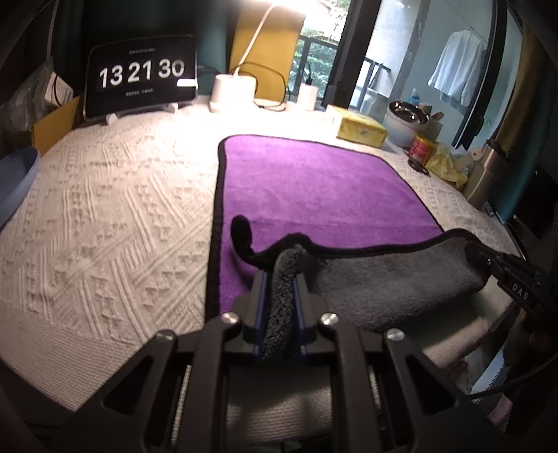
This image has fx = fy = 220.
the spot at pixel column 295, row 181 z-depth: 23.8 centimeters
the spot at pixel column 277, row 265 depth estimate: 13.5 centimeters
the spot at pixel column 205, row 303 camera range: 12.5 centimeters
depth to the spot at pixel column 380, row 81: 182.1 centimeters
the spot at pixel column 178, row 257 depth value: 14.4 centimeters
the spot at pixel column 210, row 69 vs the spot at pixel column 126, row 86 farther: the spot at pixel column 210, row 69
